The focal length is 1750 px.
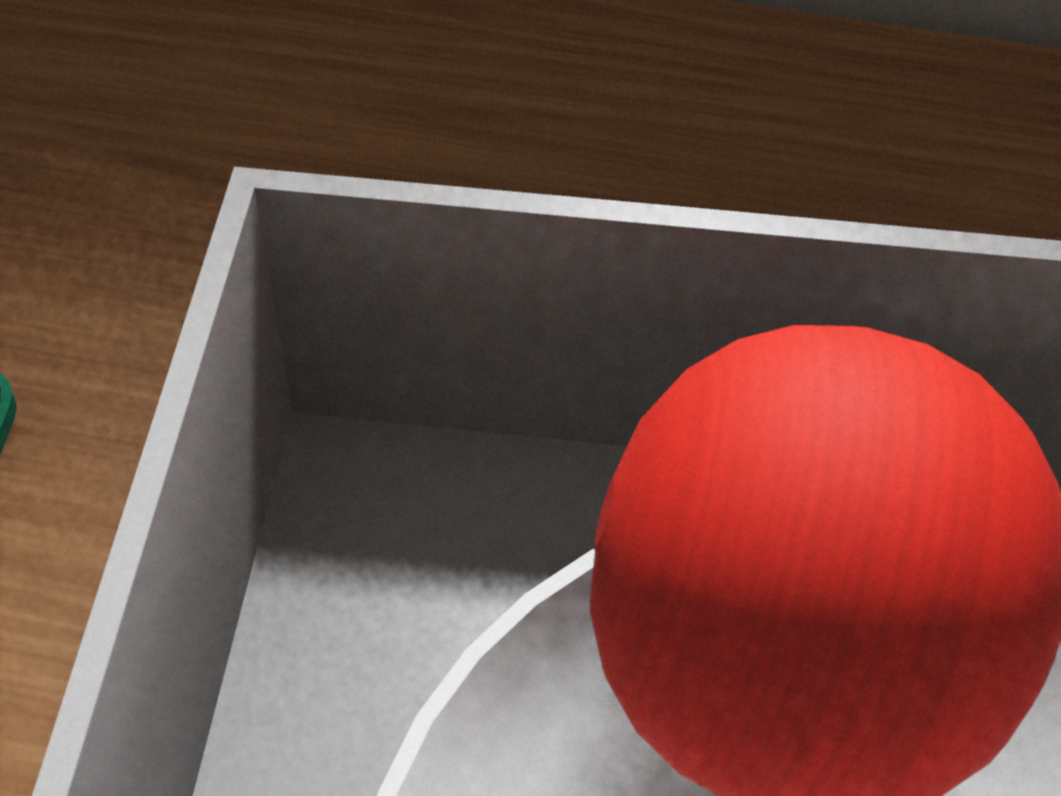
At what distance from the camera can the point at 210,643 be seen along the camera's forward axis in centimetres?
34.2

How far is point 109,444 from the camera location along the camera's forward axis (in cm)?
39.6

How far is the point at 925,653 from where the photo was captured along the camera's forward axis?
0.250 meters

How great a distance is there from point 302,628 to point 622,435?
83 mm

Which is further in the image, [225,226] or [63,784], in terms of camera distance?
[225,226]

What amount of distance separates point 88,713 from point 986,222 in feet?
0.873

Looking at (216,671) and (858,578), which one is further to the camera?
(216,671)

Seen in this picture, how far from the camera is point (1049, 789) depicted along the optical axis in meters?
0.329

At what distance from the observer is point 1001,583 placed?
25.4 centimetres

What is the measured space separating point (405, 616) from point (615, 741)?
59mm

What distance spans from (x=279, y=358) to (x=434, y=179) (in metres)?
0.089

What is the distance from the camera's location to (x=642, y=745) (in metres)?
0.331

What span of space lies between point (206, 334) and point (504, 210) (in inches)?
2.46

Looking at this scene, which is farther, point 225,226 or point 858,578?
point 225,226

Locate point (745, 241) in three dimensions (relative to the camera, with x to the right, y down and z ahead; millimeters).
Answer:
(41, -30, 336)

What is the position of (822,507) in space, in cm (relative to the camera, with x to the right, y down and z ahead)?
(4.2, 1.6, 25.1)

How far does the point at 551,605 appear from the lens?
0.317 m

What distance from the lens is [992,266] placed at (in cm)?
33.3

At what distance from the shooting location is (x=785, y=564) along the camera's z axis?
0.250 metres

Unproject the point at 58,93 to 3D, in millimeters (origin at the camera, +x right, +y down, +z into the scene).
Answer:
(-126, -82, 468)
